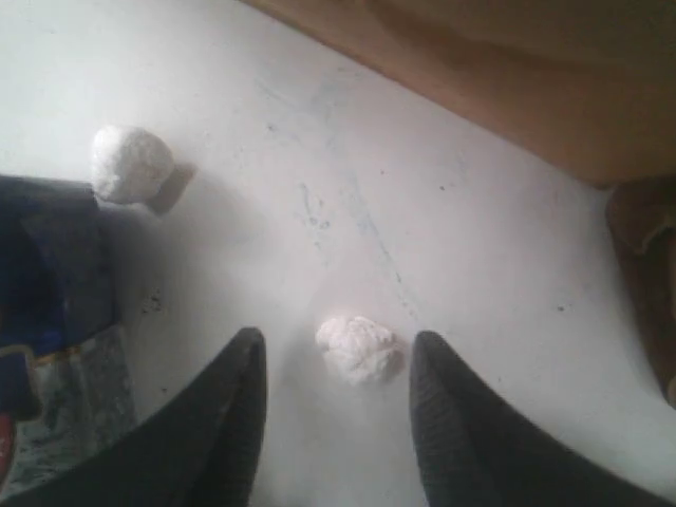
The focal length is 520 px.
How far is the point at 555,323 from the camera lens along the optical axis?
0.14 metres

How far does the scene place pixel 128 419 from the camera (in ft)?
0.40

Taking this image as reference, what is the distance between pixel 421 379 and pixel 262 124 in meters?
0.08

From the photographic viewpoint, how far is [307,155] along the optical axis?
0.14m

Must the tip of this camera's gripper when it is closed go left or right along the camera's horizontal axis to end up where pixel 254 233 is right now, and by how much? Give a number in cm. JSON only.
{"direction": "left", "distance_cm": 2.1}

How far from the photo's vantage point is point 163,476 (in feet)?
0.21

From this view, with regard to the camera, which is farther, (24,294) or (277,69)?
(277,69)

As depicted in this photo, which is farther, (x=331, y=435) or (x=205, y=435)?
(x=331, y=435)

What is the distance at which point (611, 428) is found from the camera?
0.14m

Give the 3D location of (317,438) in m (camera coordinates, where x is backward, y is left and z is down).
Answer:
(-0.139, 0.005, 0.055)

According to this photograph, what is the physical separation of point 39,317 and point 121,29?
7.8 centimetres

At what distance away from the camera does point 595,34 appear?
63 mm

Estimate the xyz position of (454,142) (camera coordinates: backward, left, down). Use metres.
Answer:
(-0.137, -0.031, -0.023)

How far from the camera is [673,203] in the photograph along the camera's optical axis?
0.381 ft

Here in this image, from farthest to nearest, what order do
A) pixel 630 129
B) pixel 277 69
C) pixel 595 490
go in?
pixel 277 69, pixel 630 129, pixel 595 490

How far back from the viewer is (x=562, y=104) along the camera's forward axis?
90 millimetres

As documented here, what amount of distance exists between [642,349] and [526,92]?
0.09 m

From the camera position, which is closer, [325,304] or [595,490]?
[595,490]

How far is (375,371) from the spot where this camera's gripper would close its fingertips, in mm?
22

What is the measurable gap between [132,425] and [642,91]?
0.12m

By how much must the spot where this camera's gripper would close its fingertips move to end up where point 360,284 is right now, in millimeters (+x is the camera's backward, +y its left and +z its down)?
(-18, -7, -18)

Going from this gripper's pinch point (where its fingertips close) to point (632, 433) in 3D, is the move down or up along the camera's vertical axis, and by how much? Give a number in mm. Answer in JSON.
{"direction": "down", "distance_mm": 22}

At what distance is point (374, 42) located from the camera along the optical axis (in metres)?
0.13

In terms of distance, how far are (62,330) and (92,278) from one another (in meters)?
0.02

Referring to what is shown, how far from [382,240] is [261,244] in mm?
32

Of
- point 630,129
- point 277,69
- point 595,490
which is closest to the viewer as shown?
point 595,490

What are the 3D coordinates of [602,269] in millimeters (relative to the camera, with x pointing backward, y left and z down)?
(-138, -70, 10)
